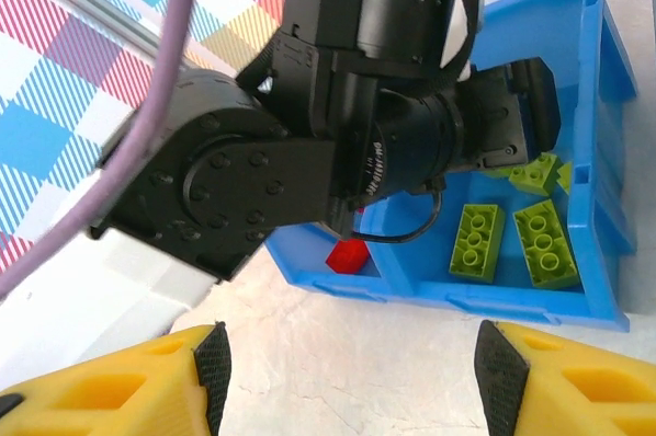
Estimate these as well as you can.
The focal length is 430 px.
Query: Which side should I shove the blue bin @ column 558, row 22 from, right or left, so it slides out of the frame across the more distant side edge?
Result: Right
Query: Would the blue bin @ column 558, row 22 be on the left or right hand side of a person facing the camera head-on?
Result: Left
